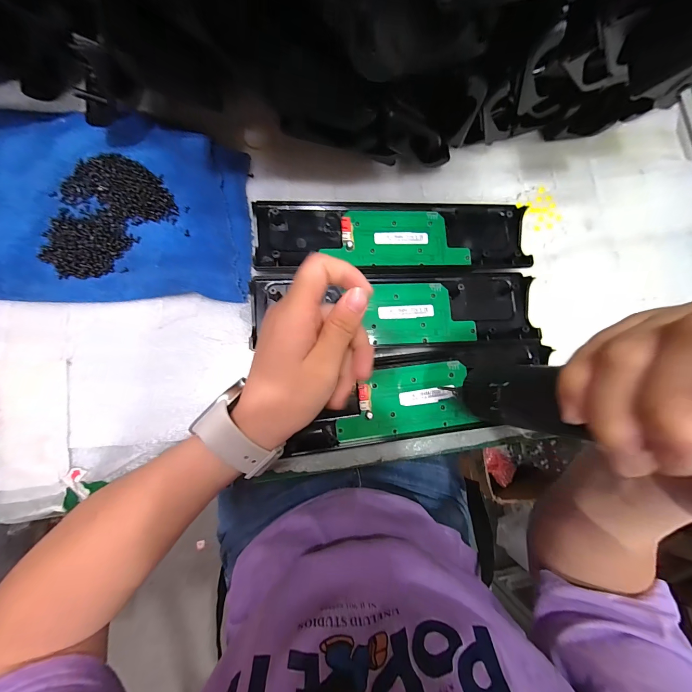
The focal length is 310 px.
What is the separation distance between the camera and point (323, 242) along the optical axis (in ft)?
0.920

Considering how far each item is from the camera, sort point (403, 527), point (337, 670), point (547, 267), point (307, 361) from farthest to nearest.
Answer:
point (403, 527)
point (547, 267)
point (337, 670)
point (307, 361)

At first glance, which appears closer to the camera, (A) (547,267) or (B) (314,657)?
(B) (314,657)

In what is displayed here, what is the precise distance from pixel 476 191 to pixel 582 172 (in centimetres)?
12.4

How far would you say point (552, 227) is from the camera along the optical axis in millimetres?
308

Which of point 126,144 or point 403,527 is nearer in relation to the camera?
point 126,144

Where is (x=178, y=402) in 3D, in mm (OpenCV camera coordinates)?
(-133, 45, 246)

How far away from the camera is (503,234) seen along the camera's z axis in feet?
0.983

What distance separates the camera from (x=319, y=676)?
0.651ft

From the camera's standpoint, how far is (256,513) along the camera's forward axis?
406 mm

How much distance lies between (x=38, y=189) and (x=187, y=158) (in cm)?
12.3

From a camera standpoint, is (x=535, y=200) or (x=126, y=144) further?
(x=535, y=200)

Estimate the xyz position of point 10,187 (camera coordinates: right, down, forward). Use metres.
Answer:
(-0.275, -0.130, 0.254)

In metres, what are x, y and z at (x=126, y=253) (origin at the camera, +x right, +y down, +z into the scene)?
(-0.182, -0.077, 0.257)

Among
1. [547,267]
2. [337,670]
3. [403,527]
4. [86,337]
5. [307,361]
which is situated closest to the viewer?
[307,361]

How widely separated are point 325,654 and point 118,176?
0.396 meters

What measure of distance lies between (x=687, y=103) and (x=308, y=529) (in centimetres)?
66.0

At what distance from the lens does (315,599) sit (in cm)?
24.6

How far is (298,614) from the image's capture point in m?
0.234

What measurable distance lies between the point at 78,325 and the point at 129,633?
42.47 inches

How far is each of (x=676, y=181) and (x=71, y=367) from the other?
0.599m

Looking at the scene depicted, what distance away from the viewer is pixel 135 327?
25.6cm

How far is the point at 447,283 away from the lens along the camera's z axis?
11.23 inches
